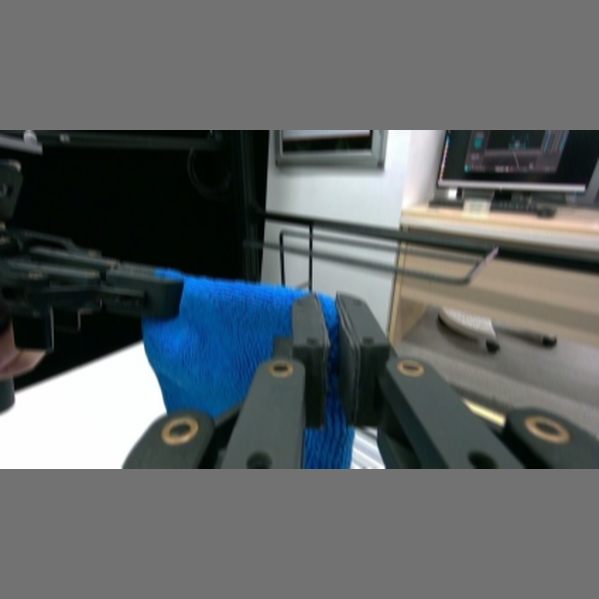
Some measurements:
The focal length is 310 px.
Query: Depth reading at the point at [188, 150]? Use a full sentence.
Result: The distance from the camera to the point at [188, 150] is 1.4 meters.
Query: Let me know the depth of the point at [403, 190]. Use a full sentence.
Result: The distance from the camera to the point at [403, 190] is 1.3 meters.
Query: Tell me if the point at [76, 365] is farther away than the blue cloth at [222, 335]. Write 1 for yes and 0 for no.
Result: 1
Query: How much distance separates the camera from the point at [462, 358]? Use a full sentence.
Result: The distance between the lens and the point at [462, 358] is 1.6 meters.
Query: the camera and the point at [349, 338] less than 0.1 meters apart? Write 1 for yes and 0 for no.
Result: 1
